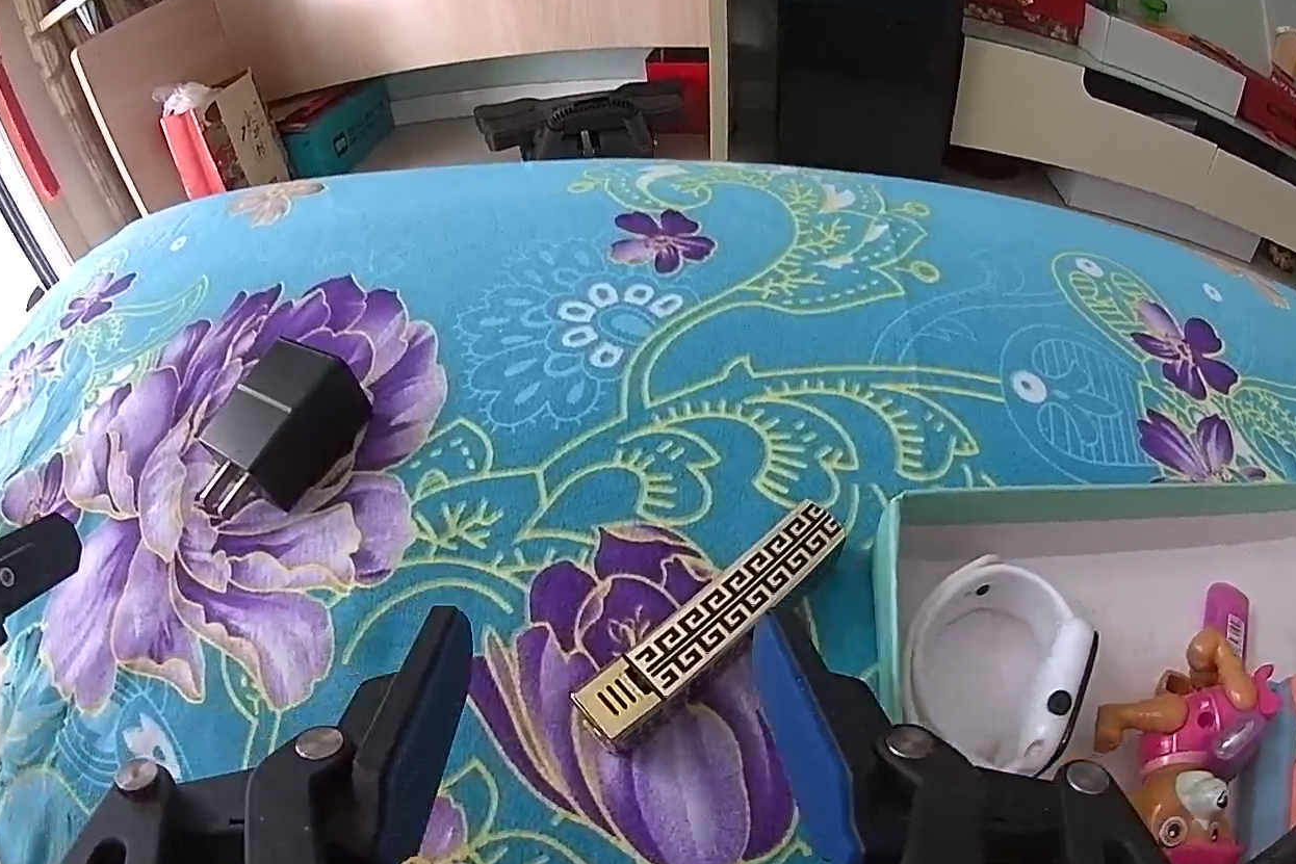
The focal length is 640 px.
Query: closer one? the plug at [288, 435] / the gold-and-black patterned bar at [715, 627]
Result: The gold-and-black patterned bar
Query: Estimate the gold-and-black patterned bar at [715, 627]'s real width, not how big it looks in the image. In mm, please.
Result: 15 mm
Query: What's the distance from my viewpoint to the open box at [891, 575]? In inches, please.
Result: 5.1 in
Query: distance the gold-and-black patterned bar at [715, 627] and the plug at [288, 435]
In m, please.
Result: 0.144 m
